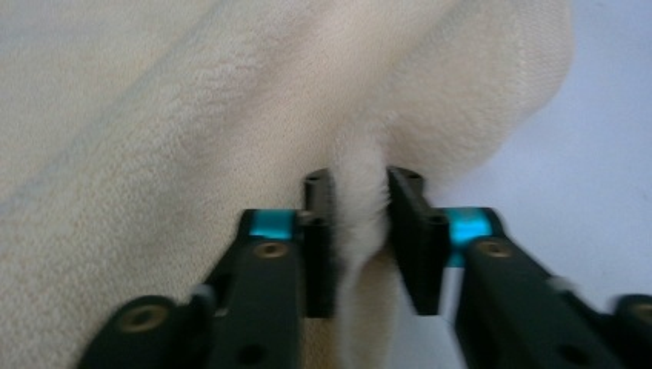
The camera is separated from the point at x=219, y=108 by 13.3 cm.
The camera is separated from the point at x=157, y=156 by 11.7 cm.
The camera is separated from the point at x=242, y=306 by 5.5 cm.
